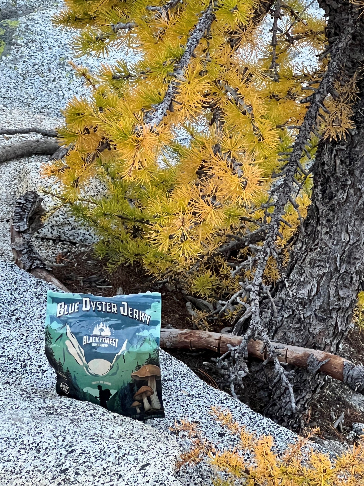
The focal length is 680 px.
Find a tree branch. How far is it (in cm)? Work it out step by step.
Pixel: (179, 70)
Opposite edges: (138, 130), (211, 6)
Size in the image = √((211 − 138)² + (130 − 6)²) = 144 px
Actual size ≈ 21.2 cm
Distance from the camera = focal length × actual size / size in the image = 680 × 21.2 / 144 = 100.1 cm
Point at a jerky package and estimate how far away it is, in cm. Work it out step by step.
Pixel: (107, 350)
Opposite edges: (50, 290), (162, 416)
Size in the image = √((162 − 50)² + (416 − 290)²) = 169 px
Actual size ≈ 26.6 cm
Distance from the camera = focal length × actual size / size in the image = 680 × 26.6 / 169 = 107.0 cm
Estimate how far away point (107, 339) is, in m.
1.066
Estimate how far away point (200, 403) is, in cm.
120.6
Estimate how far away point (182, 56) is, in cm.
100.1
